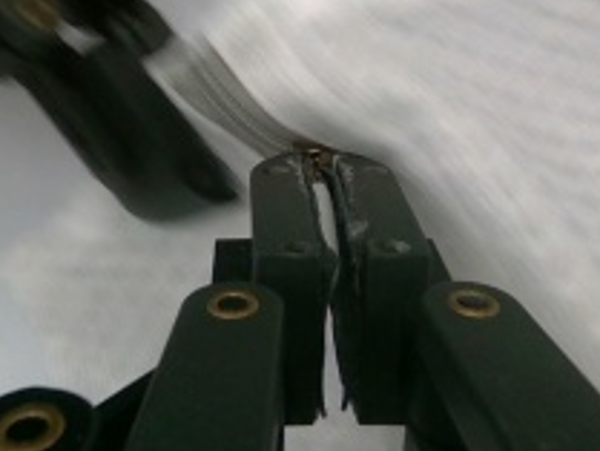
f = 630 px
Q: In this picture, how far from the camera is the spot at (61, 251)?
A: 0.166 m
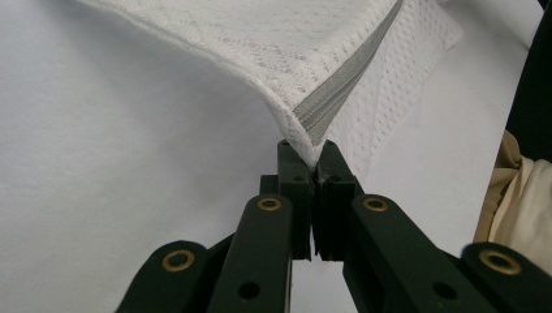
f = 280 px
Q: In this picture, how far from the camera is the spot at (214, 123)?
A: 0.133 m
